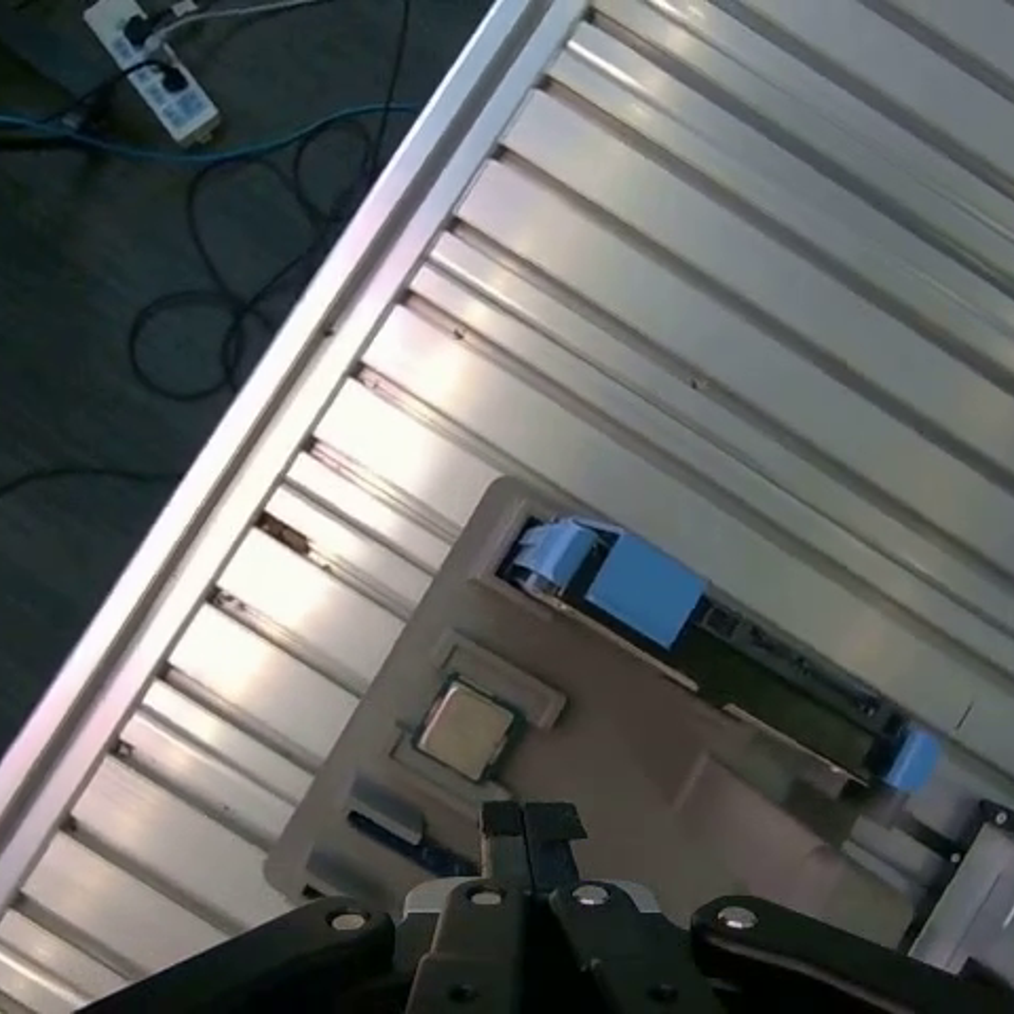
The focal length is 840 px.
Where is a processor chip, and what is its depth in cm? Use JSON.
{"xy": [467, 727], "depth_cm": 35.4}
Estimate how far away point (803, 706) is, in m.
0.223
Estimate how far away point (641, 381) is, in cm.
38.3
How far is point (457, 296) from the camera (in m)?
0.382
